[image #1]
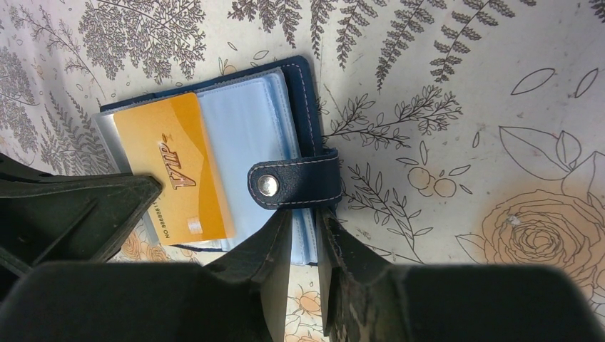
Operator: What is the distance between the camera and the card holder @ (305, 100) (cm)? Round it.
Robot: That's 14 cm.
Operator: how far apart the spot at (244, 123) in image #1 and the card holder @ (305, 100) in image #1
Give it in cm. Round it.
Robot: Roughly 3 cm in a straight line.
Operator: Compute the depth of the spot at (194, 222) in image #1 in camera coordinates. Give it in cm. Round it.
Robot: Close to 18 cm.
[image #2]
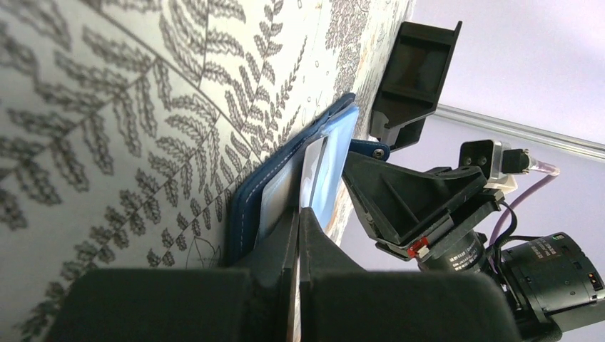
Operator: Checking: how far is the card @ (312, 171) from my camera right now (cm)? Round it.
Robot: Maybe 16 cm.
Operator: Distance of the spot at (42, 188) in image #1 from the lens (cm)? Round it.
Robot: I'd say 17 cm.
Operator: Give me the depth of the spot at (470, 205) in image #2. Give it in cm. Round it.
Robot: Roughly 25 cm from the viewpoint.
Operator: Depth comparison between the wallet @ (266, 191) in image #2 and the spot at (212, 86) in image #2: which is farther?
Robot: The wallet @ (266, 191) in image #2, it's more distant.
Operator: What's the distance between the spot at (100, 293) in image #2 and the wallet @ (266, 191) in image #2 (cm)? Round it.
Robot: I'd say 8 cm.
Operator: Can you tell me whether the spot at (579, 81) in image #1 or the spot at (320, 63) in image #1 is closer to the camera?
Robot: I'd say the spot at (579, 81) in image #1.
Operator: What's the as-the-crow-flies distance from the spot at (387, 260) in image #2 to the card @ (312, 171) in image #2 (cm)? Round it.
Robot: Estimated: 65 cm.
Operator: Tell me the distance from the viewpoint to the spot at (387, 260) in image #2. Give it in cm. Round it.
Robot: The camera is 74 cm from the spot at (387, 260) in image #2.
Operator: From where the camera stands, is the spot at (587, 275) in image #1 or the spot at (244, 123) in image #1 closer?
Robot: The closer one is the spot at (587, 275) in image #1.
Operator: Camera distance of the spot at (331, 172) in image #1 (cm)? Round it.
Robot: Around 13 cm.
